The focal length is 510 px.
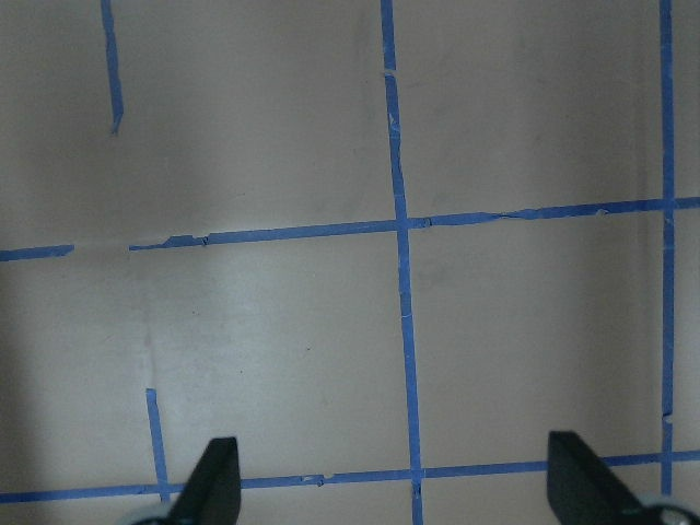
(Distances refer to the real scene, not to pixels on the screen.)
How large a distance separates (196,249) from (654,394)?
1.461ft

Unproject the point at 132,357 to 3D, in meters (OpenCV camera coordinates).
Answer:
(-0.206, 0.089, 0.479)

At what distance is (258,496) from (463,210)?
1.099 ft

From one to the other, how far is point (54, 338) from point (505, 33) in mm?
494

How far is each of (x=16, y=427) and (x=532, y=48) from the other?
592 millimetres

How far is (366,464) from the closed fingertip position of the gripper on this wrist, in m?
0.35

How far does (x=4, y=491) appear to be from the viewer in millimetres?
498

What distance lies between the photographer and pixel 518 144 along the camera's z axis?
0.45 metres

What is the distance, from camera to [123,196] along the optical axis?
460mm

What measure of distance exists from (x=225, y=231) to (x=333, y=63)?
0.576 ft

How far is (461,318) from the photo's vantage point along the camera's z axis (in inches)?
18.42

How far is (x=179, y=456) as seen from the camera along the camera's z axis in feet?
1.61

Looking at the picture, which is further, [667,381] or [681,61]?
[667,381]

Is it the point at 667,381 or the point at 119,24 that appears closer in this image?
the point at 119,24

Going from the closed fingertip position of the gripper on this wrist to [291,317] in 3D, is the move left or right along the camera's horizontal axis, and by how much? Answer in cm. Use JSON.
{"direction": "left", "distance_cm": 6.8}

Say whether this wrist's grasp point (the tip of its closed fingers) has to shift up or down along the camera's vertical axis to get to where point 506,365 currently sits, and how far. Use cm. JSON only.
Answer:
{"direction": "down", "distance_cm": 3.8}

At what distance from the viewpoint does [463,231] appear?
0.46m

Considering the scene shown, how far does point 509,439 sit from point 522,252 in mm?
178

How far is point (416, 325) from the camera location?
1.540 feet

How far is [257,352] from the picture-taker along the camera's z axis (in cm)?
47.6

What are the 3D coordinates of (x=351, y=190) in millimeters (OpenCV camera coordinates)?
(-1, -64, 455)

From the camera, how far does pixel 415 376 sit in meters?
0.48

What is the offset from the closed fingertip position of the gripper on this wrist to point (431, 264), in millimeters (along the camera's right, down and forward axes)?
(60, -56, 302)

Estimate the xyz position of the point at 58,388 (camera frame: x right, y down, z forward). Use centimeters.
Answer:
(-28.0, 12.1, 48.4)
